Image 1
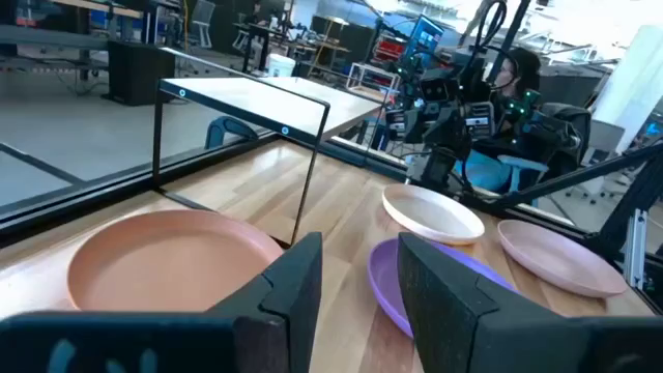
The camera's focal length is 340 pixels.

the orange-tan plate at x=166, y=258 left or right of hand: left
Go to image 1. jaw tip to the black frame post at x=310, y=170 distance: 9.8 inches
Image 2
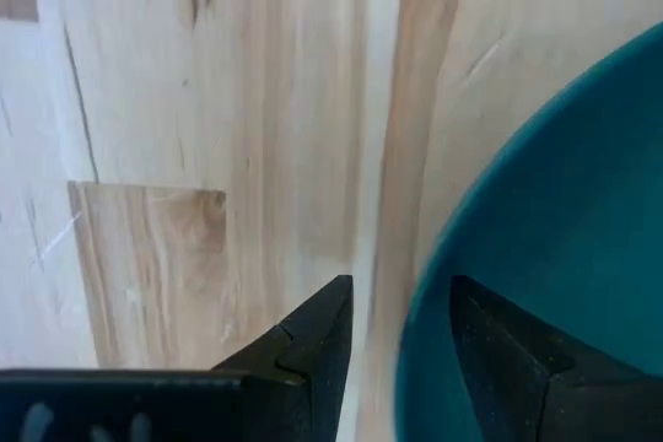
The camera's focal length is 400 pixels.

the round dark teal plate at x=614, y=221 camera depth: 4.8 inches
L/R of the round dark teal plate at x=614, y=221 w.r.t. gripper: right
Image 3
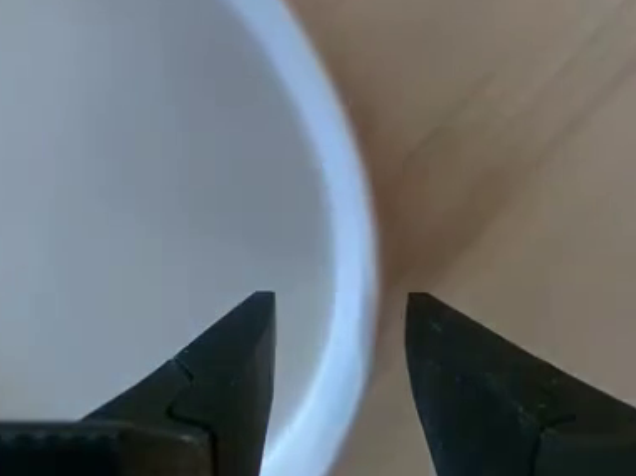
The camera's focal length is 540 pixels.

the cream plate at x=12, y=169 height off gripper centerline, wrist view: up 0.9 inches
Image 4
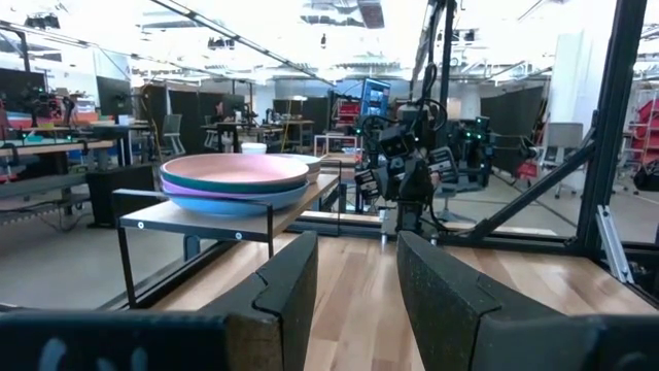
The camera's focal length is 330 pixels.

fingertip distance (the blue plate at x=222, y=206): 12.1 inches
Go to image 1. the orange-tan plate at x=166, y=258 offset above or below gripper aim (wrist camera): down 4.8 inches
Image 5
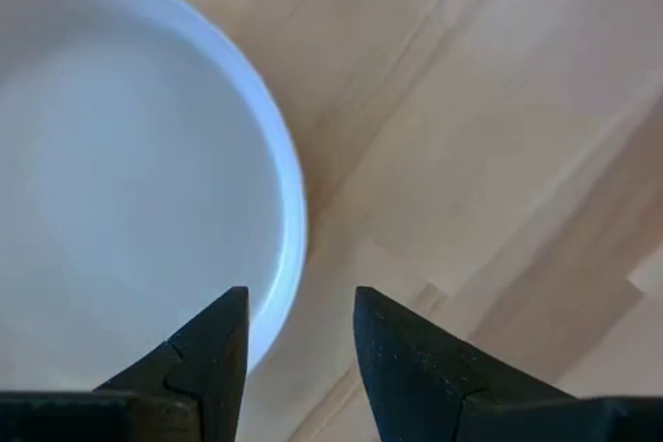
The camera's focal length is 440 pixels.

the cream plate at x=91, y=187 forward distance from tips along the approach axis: 3.5 inches
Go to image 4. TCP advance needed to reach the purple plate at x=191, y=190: 10.2 inches
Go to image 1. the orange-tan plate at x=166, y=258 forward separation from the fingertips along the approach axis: 7.6 inches
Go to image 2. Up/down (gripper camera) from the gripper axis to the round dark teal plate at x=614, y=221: up
